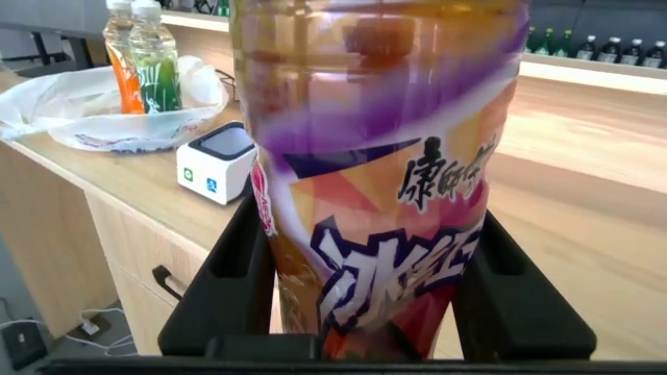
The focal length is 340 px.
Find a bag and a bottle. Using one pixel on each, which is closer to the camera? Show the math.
Bag: at (64, 104), depth ≈ 60.8 cm
Bottle: at (151, 40), depth ≈ 51.1 cm
Compare the depths: 51.1 < 60.8
Closer: bottle
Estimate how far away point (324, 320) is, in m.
0.088
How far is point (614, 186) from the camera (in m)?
0.539
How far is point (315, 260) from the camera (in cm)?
7.9
